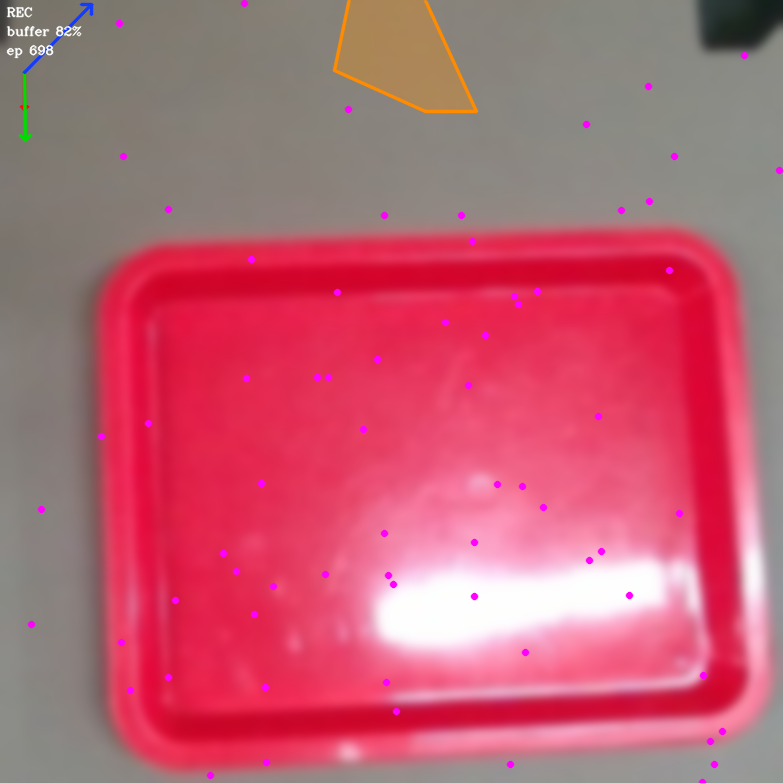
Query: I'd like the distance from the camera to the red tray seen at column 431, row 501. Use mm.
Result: Around 617 mm
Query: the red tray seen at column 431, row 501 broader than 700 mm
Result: No
